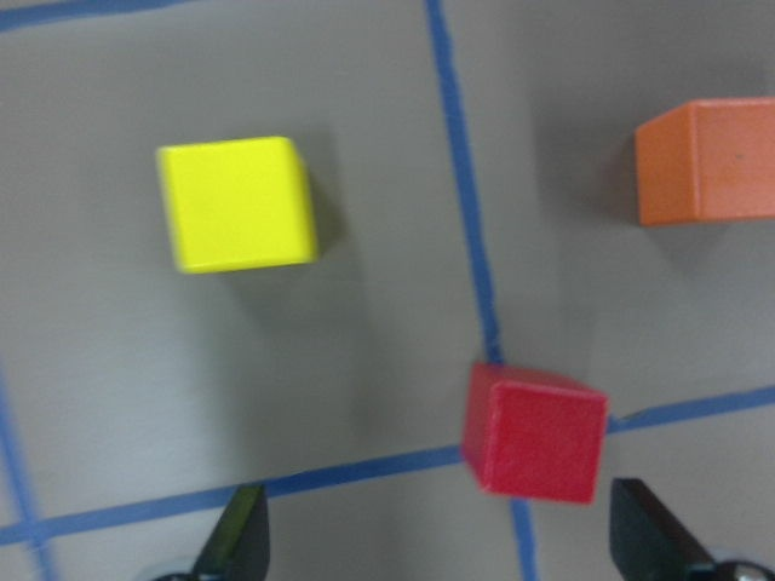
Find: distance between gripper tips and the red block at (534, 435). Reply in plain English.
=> Roughly 8.6 cm.
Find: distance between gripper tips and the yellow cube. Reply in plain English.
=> Roughly 12.9 cm.
